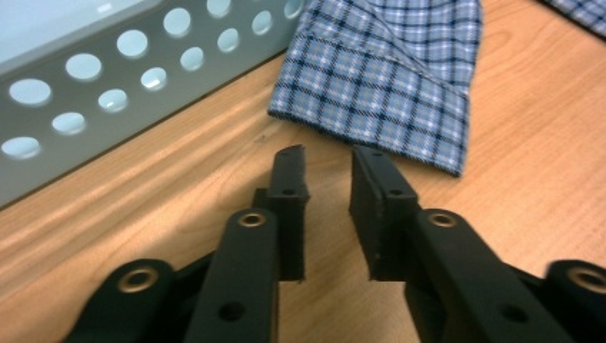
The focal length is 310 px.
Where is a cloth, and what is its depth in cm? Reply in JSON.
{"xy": [379, 66], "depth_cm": 12.1}
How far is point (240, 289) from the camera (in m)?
0.053
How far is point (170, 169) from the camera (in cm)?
12.0
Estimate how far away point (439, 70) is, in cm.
13.8
